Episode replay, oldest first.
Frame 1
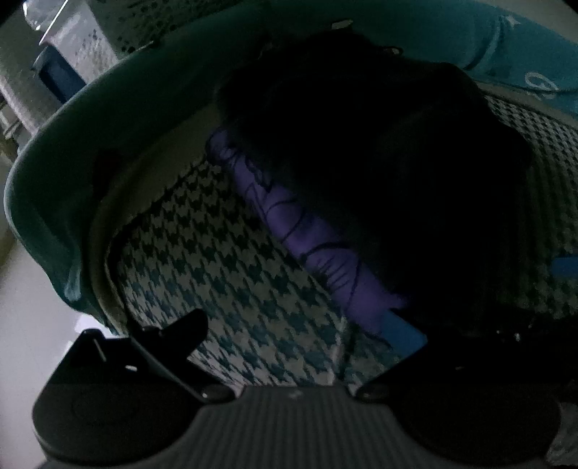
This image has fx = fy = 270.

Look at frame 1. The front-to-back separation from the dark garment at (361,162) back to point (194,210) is 98 mm.
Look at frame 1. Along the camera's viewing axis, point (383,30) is 362 mm out.
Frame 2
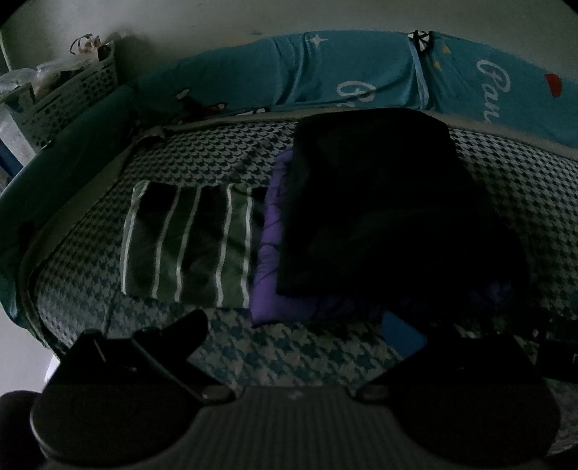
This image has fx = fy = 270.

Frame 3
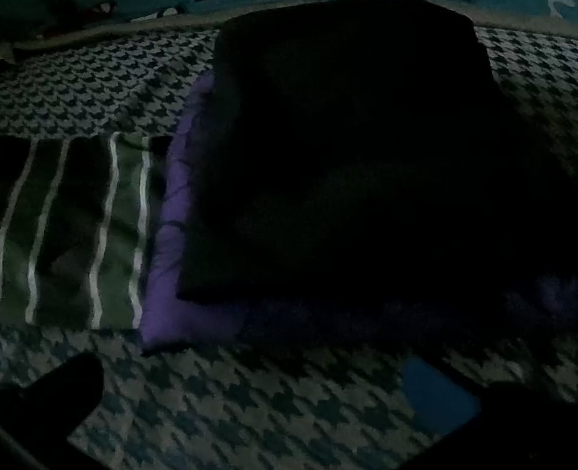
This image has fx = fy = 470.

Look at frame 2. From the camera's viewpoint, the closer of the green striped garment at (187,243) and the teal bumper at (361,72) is the green striped garment.
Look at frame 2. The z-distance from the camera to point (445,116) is 418 mm.
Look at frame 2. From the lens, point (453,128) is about 408 mm away.
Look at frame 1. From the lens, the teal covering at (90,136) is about 226 mm away.
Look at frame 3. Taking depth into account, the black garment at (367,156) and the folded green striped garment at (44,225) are 231 mm apart.
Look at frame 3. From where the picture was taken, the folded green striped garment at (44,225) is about 300 mm away.
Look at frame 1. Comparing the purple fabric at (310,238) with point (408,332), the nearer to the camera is point (408,332).
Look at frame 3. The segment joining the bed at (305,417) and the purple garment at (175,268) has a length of 103 mm.
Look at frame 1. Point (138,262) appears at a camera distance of 245 mm.
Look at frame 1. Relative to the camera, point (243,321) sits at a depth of 200 mm.
